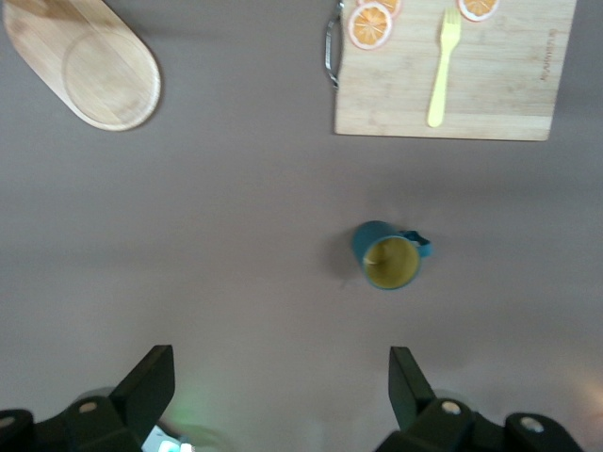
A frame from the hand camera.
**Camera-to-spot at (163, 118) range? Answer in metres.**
about 0.527 m

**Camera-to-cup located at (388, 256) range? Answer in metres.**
about 0.578 m

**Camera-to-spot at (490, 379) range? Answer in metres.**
about 0.687 m

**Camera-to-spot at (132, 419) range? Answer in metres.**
about 0.118 m

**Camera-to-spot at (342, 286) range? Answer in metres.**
about 0.617 m

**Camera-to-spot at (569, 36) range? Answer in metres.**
about 0.528 m

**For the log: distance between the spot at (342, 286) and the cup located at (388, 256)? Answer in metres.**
about 0.096 m

